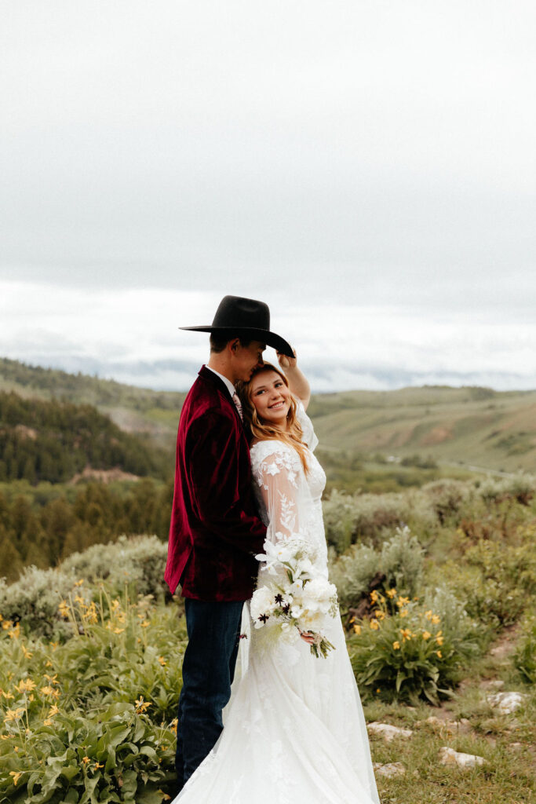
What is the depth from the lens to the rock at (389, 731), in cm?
455.9
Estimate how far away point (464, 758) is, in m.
4.094
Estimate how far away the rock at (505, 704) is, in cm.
486.1
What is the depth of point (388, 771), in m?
4.051
